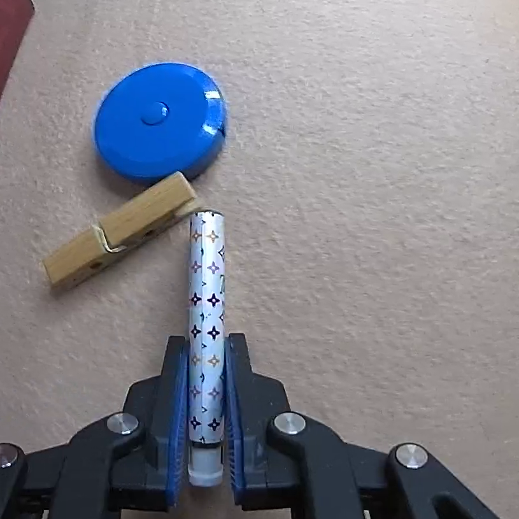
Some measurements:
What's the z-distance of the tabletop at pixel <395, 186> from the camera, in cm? That's 13.0 cm.
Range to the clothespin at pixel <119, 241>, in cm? The clothespin at pixel <119, 241> sits about 13.0 cm away.
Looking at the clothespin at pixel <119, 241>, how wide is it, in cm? Maybe 1.5 cm.
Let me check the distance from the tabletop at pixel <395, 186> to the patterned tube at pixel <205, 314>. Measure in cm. I'd say 8.2 cm.
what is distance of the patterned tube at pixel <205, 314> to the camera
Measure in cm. It's 11.4 cm away.
